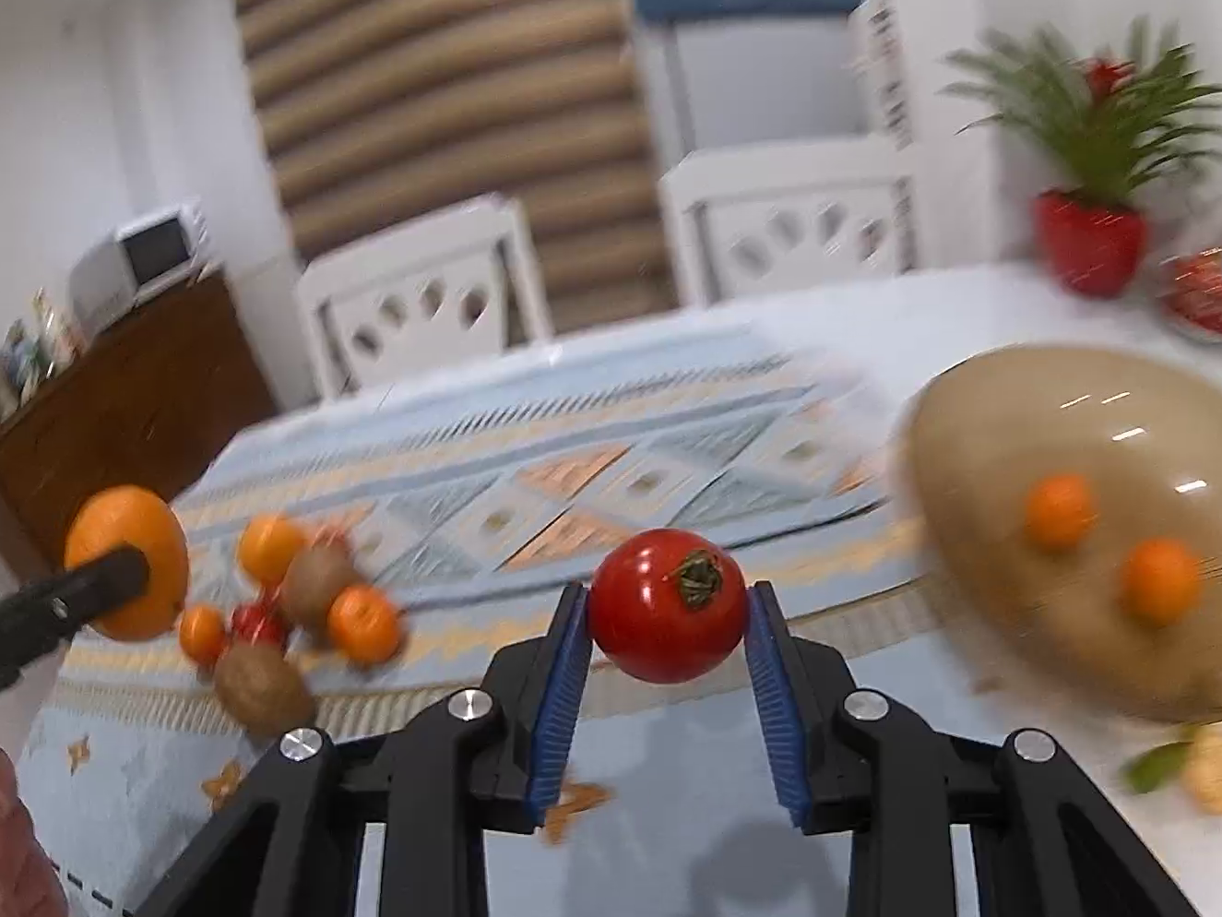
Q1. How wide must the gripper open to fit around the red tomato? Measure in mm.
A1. For the red tomato, the width is 32mm.

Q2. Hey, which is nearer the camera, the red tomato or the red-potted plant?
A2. Between the red tomato and the red-potted plant, the one more in the foreground is the red tomato.

